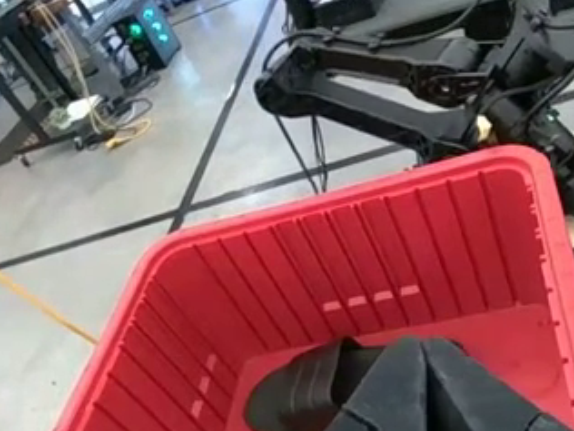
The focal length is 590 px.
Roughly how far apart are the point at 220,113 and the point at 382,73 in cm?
336.7

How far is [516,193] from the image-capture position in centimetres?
55.2

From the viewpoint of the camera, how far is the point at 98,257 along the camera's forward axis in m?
3.16

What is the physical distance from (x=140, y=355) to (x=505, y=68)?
475mm

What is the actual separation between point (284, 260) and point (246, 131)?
296.9cm

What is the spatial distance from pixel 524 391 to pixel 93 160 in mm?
4058

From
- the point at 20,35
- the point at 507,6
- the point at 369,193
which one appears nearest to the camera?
the point at 369,193

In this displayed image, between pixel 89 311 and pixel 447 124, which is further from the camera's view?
pixel 89 311

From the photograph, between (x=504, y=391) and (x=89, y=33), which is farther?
(x=89, y=33)

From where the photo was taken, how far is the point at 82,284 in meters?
3.00

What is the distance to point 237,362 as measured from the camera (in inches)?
29.17

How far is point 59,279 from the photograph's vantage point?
3147mm

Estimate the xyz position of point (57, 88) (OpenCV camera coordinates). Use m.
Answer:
(-1.731, -0.963, 4.834)

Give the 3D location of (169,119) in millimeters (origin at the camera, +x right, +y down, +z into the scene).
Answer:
(-789, -659, 4265)

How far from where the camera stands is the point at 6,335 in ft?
9.60

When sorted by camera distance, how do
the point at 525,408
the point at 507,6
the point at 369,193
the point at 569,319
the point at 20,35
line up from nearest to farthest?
the point at 525,408 → the point at 569,319 → the point at 369,193 → the point at 507,6 → the point at 20,35

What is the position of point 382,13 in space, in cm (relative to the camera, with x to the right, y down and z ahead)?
(18.9, -39.1, 115.5)

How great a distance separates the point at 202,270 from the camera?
67.8cm

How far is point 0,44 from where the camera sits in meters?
4.58

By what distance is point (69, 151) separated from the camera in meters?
4.62

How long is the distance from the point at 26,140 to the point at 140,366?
4.93 m

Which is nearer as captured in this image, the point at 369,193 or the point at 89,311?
the point at 369,193

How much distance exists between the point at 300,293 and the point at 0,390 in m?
2.35
